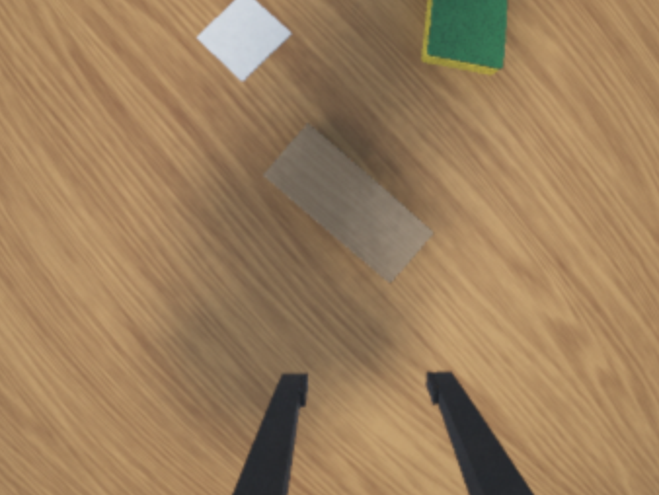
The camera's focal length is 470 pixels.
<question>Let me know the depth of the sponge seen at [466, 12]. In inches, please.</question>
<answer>12.9 in or so.</answer>
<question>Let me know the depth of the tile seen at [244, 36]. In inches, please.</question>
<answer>13.9 in or so.</answer>
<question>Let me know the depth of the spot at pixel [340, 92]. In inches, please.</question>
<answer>14.4 in or so.</answer>
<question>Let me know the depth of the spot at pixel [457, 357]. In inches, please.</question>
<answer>15.7 in or so.</answer>
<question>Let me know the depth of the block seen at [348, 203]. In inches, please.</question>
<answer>13.7 in or so.</answer>
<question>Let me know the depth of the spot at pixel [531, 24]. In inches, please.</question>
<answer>14.0 in or so.</answer>
